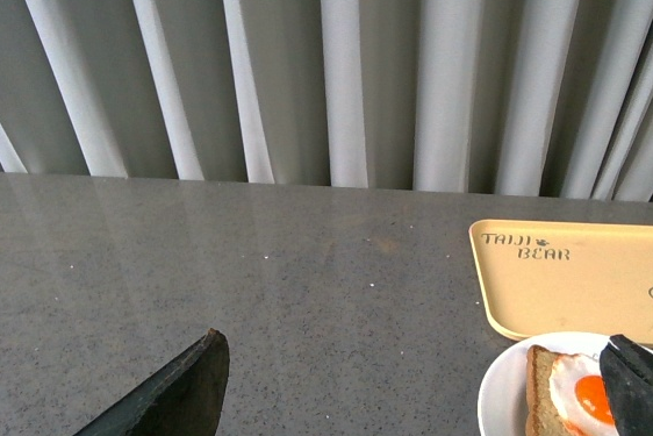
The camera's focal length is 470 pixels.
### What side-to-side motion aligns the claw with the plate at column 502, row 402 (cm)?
right 9.3

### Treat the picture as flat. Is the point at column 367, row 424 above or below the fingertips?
below

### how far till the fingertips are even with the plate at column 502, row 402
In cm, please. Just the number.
16.8

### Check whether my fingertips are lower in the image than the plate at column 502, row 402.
no

